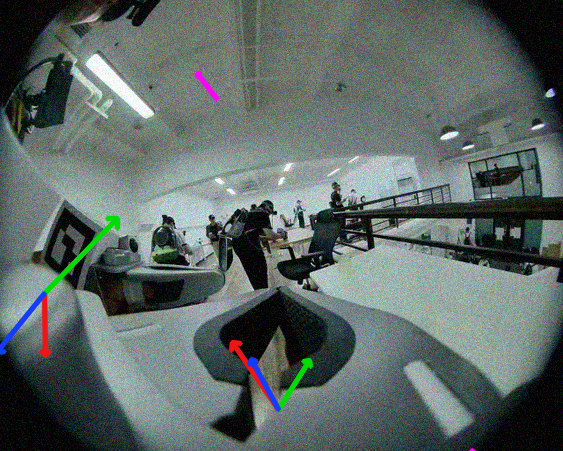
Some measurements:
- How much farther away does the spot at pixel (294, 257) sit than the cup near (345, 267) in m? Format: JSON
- {"result_m": 1.09}
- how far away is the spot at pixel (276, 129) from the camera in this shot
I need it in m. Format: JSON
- {"result_m": 2.34}
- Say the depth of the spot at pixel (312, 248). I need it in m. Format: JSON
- {"result_m": 1.70}
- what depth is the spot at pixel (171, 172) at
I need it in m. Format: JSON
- {"result_m": 2.16}
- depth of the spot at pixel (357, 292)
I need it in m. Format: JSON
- {"result_m": 0.47}
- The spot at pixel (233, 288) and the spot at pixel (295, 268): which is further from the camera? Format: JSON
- {"result": "spot at pixel (233, 288)"}
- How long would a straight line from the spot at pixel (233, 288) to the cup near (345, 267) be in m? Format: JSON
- {"result_m": 2.37}
